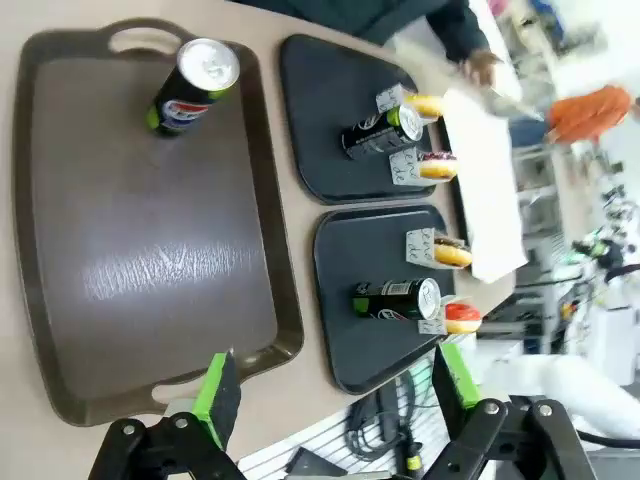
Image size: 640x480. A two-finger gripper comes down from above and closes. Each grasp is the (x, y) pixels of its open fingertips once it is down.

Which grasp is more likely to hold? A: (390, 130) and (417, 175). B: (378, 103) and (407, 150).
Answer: B

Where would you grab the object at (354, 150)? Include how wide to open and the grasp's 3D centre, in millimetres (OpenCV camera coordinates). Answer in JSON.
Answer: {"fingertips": [[383, 103], [404, 153]], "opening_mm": 74, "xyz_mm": [101, -158, 471]}

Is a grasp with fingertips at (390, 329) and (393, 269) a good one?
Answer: No

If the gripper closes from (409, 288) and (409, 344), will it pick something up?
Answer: No

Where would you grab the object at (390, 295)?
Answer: [[410, 271], [410, 327]]

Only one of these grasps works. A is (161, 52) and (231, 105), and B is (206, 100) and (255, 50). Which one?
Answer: A

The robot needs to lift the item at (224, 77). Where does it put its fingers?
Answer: [[163, 55], [226, 105]]

